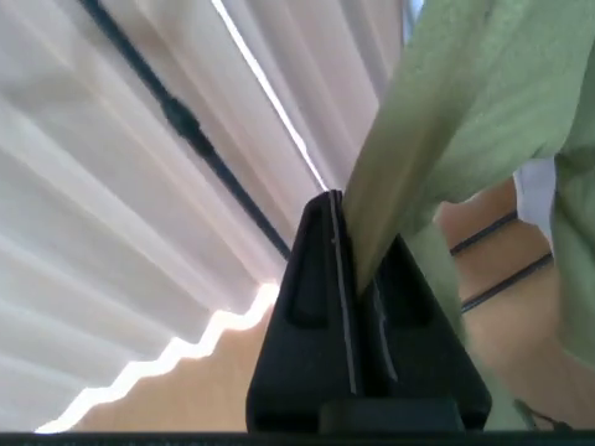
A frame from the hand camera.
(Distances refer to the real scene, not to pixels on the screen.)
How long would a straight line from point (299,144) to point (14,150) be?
Close to 21.7 inches.
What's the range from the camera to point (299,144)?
36.3 inches.
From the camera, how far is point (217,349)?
Approximately 51.0 inches.
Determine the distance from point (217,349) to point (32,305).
They're about 20.9 inches apart.
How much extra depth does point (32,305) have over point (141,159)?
Estimated 6.0 inches.
